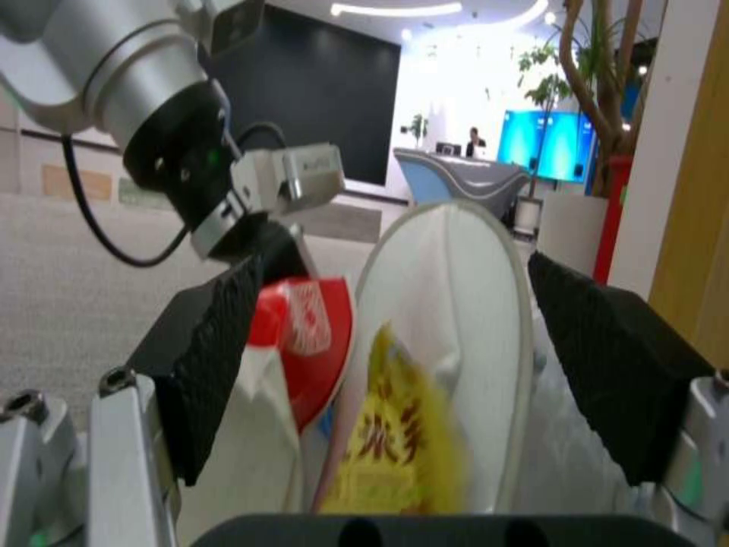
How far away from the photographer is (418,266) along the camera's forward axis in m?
0.201

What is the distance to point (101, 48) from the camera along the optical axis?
191 millimetres

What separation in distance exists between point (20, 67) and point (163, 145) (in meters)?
0.076

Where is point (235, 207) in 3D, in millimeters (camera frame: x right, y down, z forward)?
(-74, -28, 209)

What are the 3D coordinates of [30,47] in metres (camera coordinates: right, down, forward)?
(-0.179, -0.091, 0.196)

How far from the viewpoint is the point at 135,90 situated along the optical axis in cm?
19.7

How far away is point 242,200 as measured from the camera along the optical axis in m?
0.210

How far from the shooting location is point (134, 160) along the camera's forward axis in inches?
8.15

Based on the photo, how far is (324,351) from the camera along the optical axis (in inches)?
7.03

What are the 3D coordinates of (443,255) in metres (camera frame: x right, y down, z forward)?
(0.042, -0.007, 0.200)

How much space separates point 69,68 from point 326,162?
0.142 meters

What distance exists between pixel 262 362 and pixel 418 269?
0.314 feet

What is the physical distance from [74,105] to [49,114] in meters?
0.013

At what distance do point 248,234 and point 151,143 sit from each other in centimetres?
6.3

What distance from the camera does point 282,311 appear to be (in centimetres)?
15.4

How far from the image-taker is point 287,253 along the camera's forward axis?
0.701 feet

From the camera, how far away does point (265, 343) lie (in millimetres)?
145
